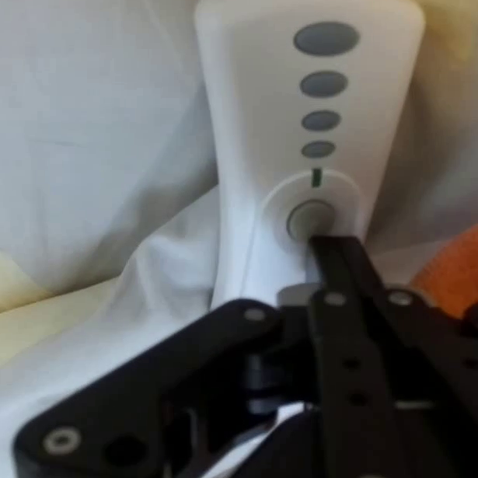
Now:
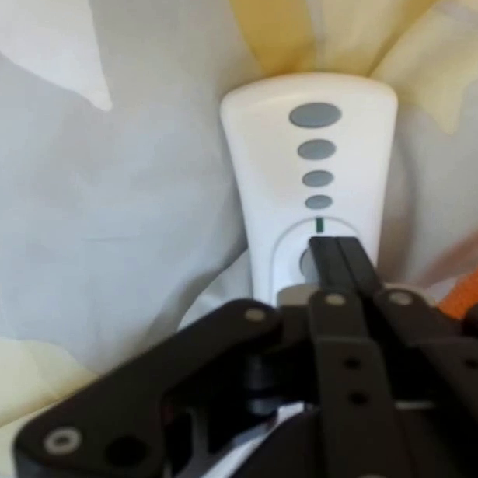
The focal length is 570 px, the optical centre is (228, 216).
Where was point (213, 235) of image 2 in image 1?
[170, 152]
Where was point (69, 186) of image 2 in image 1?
[13, 79]
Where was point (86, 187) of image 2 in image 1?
[32, 82]
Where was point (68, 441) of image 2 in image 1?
on the gripper
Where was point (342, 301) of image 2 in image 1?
on the gripper
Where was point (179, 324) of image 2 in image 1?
[131, 247]
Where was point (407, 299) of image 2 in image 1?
on the gripper
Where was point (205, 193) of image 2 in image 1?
[163, 103]
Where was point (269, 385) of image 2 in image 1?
on the gripper
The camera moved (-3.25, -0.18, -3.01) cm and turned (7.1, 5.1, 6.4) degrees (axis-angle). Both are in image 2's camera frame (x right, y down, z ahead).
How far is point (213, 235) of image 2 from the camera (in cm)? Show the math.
In image 1: (170, 152)
Lens distortion: small
Without the rotation = (170, 152) rotated by (-7.1, -5.1, -6.4) degrees = (116, 232)
Shift in x = 116 − 213 = -97 px
Pixels from centre = 116 − 228 = -112 px
Depth = (focal length × move right − pixels from centre × move ahead) / shift = (570 × (-3.25) − (-112) × (-3.01)) / (-97) = (-1852.5 − 337.12) / (-97) = -2189.62 / (-97) = 22.6 cm
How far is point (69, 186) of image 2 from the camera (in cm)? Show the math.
In image 1: (13, 79)
Lens distortion: small
Without the rotation = (13, 79) rotated by (-7.1, -5.1, -6.4) degrees = (-53, 176)
Shift in x = -53 − 69 = -122 px
Pixels from centre = -53 − 228 = -281 px
Depth = (focal length × move right − pixels from centre × move ahead) / shift = (570 × (-3.25) − (-281) × (-3.01)) / (-122) = (-1852.5 − 845.81) / (-122) = -2698.31 / (-122) = 22.1 cm
